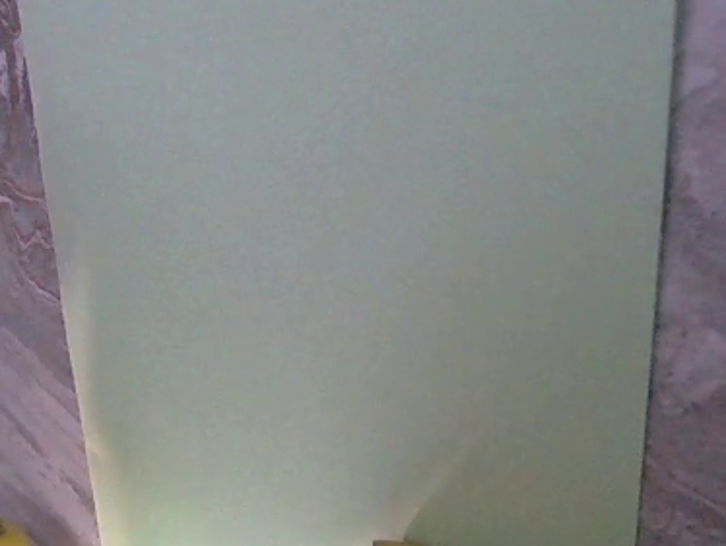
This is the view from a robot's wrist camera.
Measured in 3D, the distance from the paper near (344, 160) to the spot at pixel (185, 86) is 2.9 centimeters.
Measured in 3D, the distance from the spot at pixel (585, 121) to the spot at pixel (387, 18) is 2.4 centimeters.
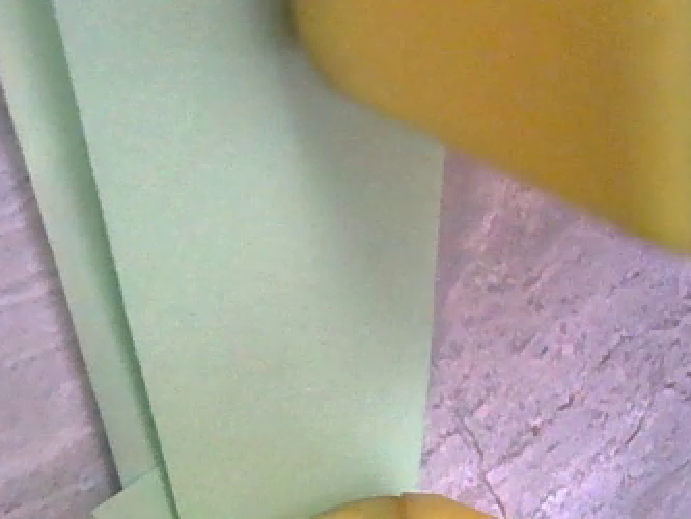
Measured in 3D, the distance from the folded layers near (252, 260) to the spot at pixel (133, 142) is 1.6 centimeters.
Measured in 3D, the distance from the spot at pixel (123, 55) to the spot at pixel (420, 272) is 4.2 centimeters.
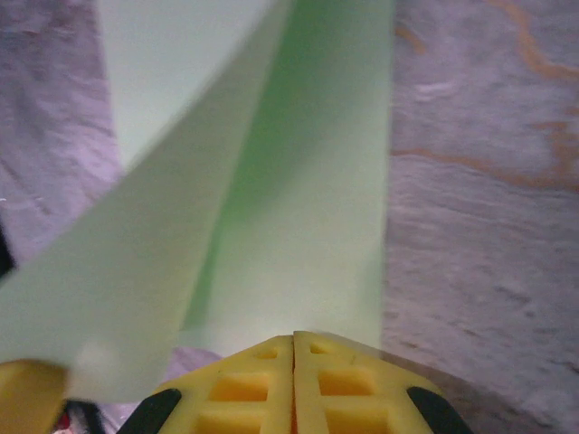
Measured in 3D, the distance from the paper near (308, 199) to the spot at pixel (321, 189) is 0.5 centimeters.
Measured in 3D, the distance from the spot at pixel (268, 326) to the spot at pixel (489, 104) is 8.2 centimeters.
